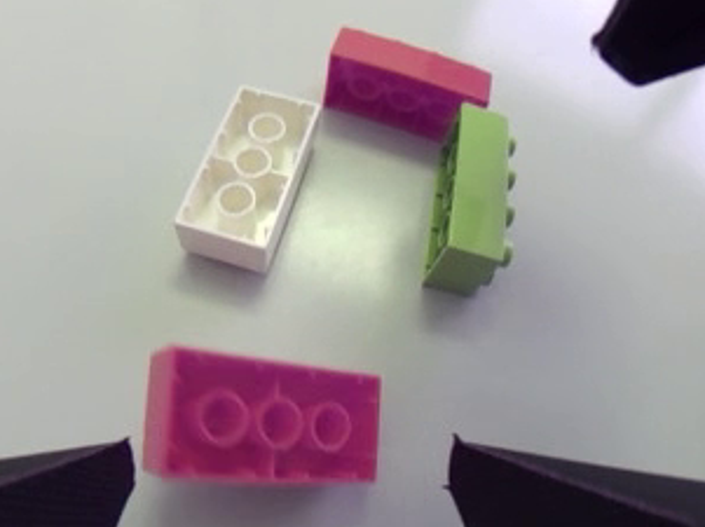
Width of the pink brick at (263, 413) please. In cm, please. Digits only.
3.1

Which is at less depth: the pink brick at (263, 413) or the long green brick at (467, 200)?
pink brick

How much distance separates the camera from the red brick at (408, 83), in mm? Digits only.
185

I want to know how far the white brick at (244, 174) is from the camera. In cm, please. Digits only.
17.5

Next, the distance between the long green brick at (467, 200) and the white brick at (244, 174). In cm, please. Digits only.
7.4

